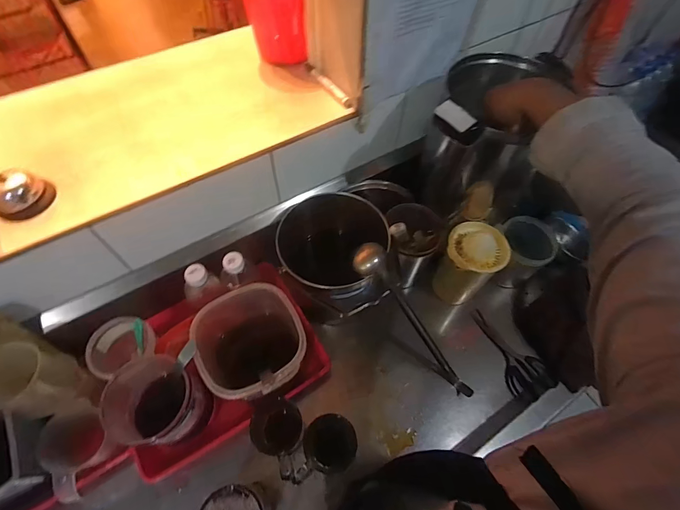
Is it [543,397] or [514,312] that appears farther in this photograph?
[514,312]

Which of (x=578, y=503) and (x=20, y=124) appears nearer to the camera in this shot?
(x=578, y=503)

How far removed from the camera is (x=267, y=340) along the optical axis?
662 mm

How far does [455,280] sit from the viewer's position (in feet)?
2.554

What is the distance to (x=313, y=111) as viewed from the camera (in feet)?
2.183

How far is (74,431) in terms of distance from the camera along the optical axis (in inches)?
22.58

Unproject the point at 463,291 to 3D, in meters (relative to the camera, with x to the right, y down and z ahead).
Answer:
(0.269, 0.079, 0.774)

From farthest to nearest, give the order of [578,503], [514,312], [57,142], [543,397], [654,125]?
[654,125], [514,312], [543,397], [57,142], [578,503]

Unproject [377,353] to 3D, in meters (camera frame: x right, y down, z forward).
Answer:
(0.077, 0.205, 0.737)

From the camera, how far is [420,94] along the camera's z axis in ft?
2.195

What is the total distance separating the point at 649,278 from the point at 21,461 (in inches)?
30.90

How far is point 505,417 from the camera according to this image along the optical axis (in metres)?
0.689

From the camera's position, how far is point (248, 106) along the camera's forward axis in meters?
0.681

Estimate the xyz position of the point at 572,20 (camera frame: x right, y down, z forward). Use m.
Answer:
(0.467, -0.471, 0.713)

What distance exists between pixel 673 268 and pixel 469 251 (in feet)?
1.276

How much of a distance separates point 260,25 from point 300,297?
542 mm

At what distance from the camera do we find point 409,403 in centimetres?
68.7

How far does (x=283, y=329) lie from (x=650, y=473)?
1.796 feet

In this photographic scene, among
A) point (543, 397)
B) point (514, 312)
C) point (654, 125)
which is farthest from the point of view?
point (654, 125)

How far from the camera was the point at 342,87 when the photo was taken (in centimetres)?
66.3

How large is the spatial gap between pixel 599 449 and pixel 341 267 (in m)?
0.557

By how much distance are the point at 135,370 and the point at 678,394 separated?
2.065 feet

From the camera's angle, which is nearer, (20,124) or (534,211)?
(20,124)
